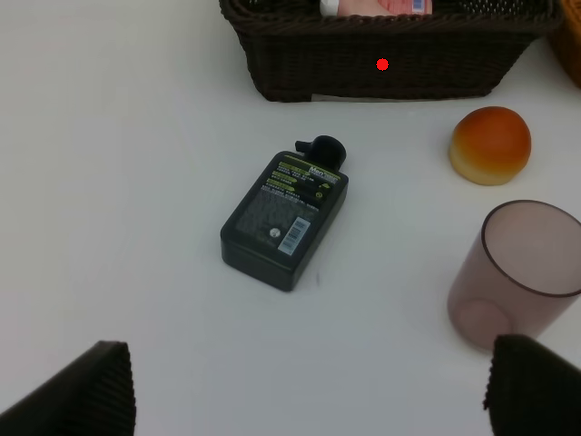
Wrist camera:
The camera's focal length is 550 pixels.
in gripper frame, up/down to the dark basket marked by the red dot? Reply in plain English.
The dark basket marked by the red dot is 1.2 cm up.
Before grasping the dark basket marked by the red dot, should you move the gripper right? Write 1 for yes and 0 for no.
1
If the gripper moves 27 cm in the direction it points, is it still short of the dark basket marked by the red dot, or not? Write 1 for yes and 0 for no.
1
